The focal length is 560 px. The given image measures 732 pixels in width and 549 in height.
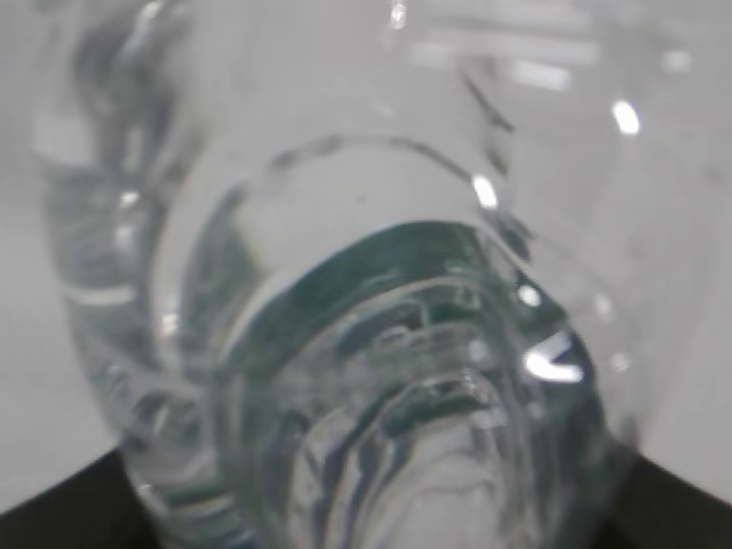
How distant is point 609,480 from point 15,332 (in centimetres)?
27.8

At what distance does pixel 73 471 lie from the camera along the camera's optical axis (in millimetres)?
293

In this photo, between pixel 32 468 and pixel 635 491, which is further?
pixel 32 468

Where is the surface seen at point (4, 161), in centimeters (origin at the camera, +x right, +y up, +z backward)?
(-17.0, 4.3, -26.3)

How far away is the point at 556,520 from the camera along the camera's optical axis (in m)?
0.076

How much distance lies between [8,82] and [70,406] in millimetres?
162

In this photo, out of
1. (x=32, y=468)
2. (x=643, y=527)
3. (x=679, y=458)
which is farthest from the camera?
(x=679, y=458)

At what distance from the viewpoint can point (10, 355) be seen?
0.266 meters

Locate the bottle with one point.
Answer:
(376, 343)

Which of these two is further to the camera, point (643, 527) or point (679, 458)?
point (679, 458)

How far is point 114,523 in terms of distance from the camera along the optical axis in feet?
0.206

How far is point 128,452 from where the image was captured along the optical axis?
0.269 feet

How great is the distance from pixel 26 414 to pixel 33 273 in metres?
0.068

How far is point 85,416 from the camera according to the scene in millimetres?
298

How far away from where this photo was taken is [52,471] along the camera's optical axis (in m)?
0.284

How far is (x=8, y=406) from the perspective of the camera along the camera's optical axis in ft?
0.870

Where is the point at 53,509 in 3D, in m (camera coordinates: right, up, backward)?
(-0.037, -0.030, -0.066)
